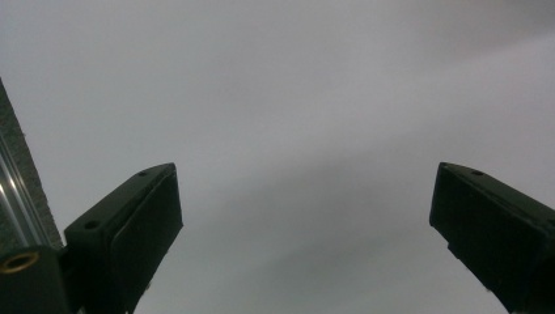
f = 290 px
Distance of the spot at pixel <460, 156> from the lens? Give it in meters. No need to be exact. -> It's roughly 0.19m from the lens.
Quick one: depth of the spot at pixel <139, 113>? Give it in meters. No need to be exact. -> I'd estimate 0.18m.
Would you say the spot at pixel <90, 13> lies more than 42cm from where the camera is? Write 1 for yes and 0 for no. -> 0
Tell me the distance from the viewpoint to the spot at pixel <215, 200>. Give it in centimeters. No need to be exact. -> Estimated at 19cm.
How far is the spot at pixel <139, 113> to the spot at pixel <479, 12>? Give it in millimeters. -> They're about 228mm apart.
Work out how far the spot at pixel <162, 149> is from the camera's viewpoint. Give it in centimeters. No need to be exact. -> 19cm from the camera.
